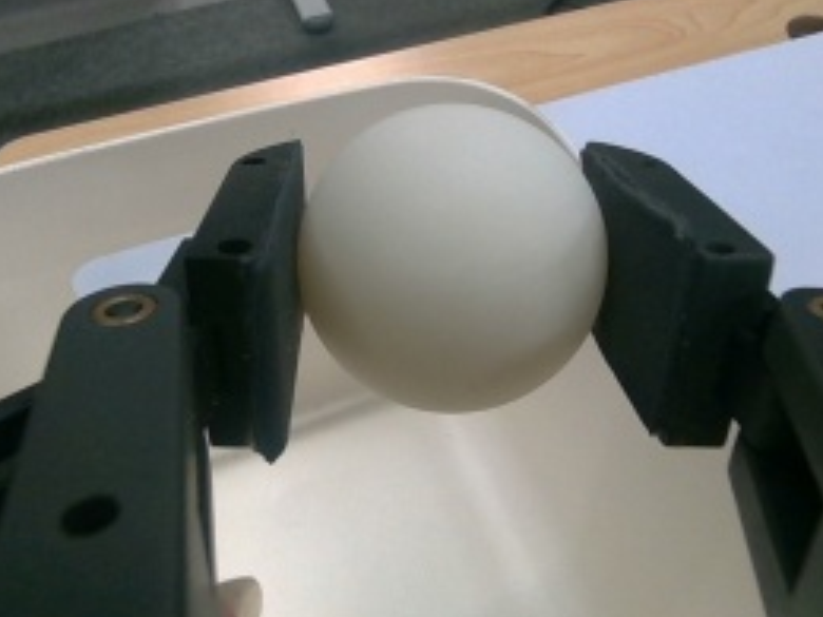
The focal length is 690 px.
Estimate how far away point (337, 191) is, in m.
0.104
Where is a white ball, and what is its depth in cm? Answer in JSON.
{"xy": [451, 257], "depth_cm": 9.6}
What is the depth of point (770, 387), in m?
0.077
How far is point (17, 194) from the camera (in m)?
0.170
